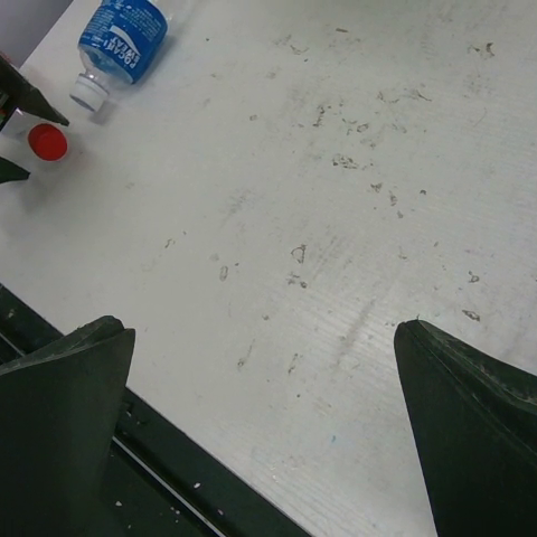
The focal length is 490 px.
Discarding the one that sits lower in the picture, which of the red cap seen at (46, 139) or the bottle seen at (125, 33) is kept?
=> the bottle
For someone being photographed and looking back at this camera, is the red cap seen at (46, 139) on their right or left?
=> right
